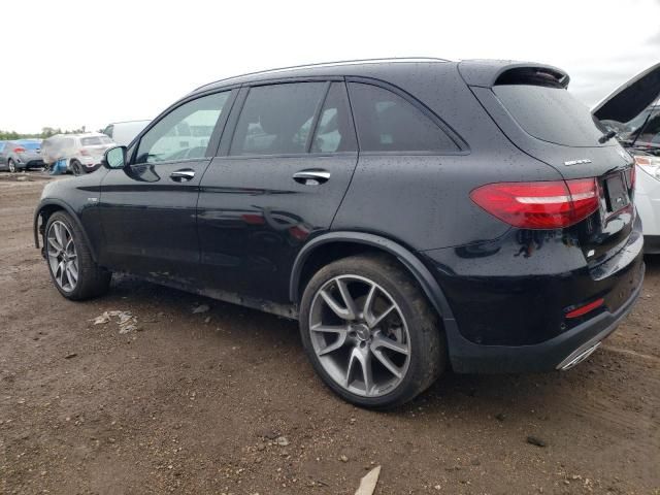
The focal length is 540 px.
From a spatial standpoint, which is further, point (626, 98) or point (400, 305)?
point (626, 98)

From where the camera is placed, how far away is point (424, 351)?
2543 millimetres

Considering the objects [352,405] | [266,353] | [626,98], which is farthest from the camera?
[626,98]

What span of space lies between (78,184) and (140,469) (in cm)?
289

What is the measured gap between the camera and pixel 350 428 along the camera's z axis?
269cm

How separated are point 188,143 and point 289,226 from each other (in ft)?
4.21

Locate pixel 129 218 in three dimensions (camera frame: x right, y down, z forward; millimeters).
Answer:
(-1490, -218, 4027)

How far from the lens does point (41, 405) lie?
2986mm

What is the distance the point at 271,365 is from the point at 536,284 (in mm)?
1756

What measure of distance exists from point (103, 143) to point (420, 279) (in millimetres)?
18291

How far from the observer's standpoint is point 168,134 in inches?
156

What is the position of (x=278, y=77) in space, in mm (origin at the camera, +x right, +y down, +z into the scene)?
(-318, -1055, 3373)

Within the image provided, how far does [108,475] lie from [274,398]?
3.00 feet

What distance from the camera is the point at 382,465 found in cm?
241

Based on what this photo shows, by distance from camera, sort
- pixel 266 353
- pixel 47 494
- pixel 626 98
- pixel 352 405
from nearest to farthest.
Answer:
pixel 47 494 → pixel 352 405 → pixel 266 353 → pixel 626 98

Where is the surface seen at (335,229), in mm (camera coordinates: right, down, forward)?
(29, -92, 2771)

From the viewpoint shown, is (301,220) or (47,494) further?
(301,220)

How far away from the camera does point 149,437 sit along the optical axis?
8.74 feet

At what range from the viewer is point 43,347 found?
378 centimetres

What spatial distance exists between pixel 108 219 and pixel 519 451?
3326mm

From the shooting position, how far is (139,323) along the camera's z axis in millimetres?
4168

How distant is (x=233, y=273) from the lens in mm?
3375

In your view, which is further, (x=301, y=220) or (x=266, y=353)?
(x=266, y=353)
